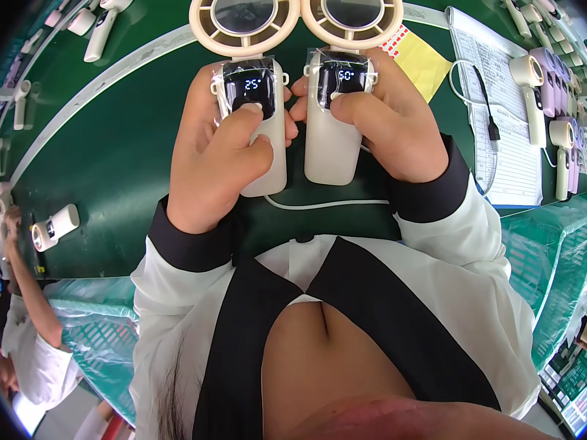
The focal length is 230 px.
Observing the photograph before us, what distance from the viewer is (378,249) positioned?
0.204 m

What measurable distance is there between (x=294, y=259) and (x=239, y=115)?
0.451ft

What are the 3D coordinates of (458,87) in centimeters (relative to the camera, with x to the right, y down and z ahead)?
(22.1, -18.2, 20.3)

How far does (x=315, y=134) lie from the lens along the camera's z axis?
15.8 cm

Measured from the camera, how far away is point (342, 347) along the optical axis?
0.547 feet

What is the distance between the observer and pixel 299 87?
14.3cm

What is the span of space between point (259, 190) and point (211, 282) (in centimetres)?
10.9

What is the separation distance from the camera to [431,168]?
0.431ft

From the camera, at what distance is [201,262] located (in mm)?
184

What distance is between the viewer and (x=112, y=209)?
25.3cm

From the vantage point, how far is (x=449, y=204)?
0.508ft

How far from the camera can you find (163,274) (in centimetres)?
18.4

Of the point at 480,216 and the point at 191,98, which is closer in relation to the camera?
the point at 191,98

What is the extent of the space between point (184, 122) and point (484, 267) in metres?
0.307

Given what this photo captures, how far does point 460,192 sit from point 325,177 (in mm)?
120

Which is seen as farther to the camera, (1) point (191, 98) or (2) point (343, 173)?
(2) point (343, 173)

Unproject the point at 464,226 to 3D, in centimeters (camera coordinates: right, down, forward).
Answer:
(16.1, 0.6, 16.8)

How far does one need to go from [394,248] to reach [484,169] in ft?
0.631

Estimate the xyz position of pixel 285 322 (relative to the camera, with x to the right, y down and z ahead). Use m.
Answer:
(-0.007, 0.086, 0.177)

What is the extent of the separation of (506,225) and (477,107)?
28.4 centimetres
